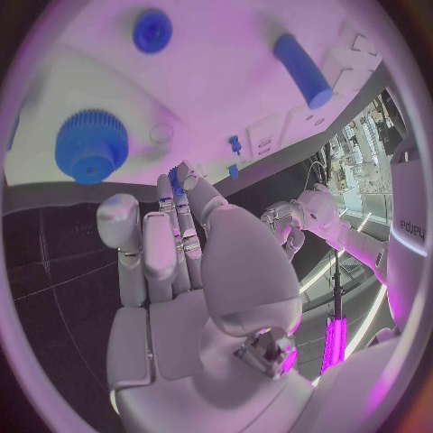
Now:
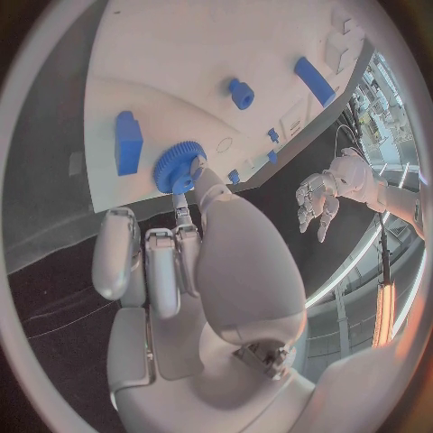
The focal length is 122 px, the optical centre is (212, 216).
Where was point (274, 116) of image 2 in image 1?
[239, 121]
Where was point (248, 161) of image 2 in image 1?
[202, 168]
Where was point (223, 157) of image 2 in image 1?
[163, 151]
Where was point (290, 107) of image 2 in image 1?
[263, 118]
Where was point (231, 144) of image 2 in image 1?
[174, 136]
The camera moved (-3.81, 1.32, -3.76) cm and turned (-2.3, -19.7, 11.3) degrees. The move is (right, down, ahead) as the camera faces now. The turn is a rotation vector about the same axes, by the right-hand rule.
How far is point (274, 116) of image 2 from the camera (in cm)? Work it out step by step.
Match in image 1: (239, 121)
Lens distortion: too large to triangulate
Estimated depth ≈ 14.3 cm
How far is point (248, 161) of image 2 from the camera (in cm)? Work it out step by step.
Match in image 1: (202, 168)
Lens distortion: too large to triangulate
Estimated depth ≈ 25.1 cm
